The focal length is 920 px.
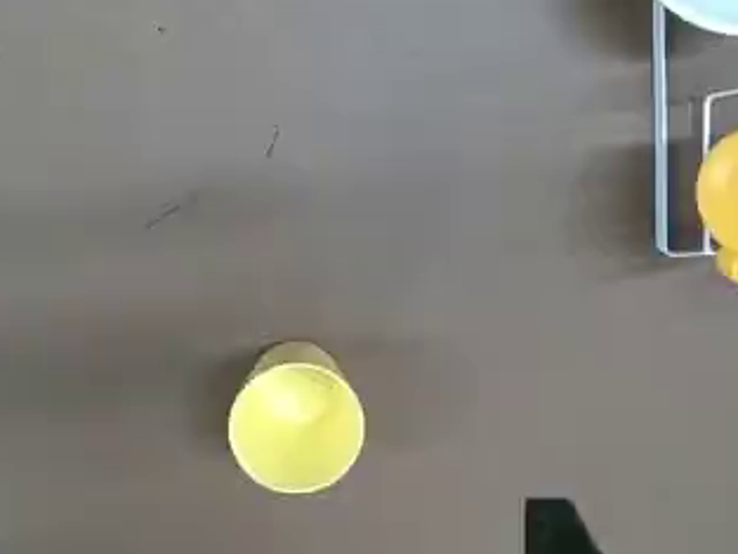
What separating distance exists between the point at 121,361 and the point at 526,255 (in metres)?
0.27

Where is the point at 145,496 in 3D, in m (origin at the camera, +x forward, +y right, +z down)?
(0.608, -0.148, 0.143)

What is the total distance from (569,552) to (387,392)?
1.579 ft

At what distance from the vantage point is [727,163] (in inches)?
18.00

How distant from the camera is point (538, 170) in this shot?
0.58 metres

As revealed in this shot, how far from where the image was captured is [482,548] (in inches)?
24.85

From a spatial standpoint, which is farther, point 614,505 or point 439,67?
point 614,505

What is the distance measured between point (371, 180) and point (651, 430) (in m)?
0.25

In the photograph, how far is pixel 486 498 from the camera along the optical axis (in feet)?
2.05

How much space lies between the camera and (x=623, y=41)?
1.863 feet

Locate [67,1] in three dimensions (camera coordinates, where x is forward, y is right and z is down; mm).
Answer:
(537, -185, -169)

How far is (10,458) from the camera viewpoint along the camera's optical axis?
1.954ft

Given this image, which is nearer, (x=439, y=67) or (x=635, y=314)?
(x=439, y=67)

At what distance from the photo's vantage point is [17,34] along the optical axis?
0.54m

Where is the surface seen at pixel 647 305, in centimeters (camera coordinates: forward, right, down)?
(60.5, 17.9, 1.7)

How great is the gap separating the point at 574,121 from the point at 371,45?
136 millimetres

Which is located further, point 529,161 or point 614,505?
point 614,505

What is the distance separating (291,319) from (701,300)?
0.27m

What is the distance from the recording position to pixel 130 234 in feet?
1.87

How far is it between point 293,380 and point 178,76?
200mm

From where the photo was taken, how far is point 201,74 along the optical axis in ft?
1.81
